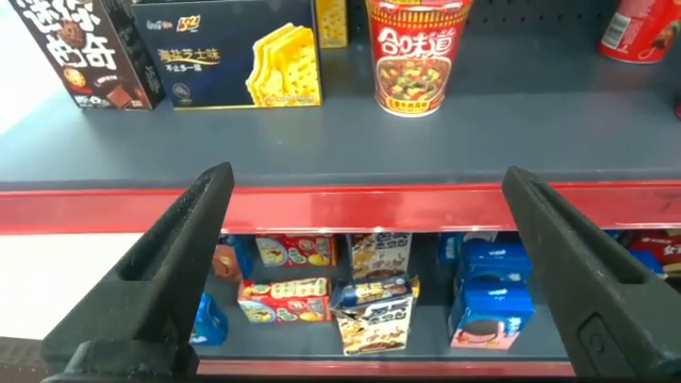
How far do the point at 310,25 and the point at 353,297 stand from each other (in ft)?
1.108

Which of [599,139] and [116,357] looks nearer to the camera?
[116,357]

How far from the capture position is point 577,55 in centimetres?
42.2

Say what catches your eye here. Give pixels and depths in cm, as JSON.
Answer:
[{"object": "cup noodle", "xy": [414, 53], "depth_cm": 29.1}]

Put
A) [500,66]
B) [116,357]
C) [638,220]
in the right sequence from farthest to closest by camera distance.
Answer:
[500,66] > [638,220] > [116,357]

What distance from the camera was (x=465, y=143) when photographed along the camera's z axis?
1.025ft

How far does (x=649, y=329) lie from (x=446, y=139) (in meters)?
0.265

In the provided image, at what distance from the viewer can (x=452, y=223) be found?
0.929ft

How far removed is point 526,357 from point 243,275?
49.7cm

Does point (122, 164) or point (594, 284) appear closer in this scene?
point (594, 284)

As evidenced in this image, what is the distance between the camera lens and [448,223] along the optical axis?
283 mm

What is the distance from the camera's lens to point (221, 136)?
0.327 metres

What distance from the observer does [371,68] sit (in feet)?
1.355

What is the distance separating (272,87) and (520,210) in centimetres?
28.5

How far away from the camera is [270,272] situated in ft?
2.135

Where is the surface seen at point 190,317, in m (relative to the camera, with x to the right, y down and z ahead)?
(-0.038, 0.032, 0.090)

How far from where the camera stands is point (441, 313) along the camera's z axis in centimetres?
60.3

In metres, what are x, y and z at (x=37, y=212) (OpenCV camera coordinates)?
(-0.255, 0.014, 0.294)
